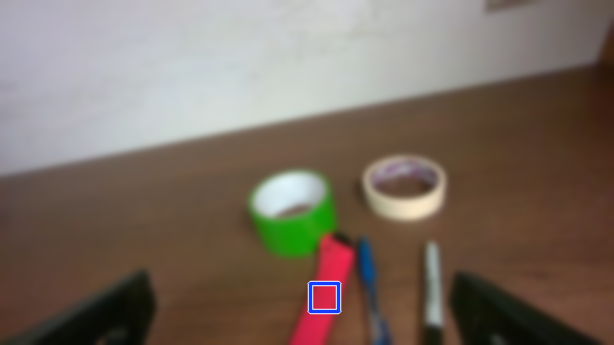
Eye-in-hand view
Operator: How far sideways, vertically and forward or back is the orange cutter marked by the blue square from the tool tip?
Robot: Right 0.7 in; down 5.4 in; forward 5.0 in
